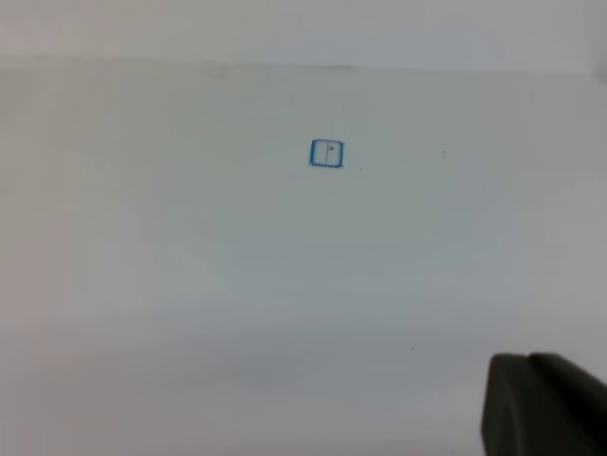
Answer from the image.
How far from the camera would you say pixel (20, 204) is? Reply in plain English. Roughly 0.376 metres.
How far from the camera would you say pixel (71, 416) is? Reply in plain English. Roughly 0.270 metres.
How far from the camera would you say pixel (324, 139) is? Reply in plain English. Roughly 0.480 metres.
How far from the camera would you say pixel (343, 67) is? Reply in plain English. Roughly 0.585 metres.
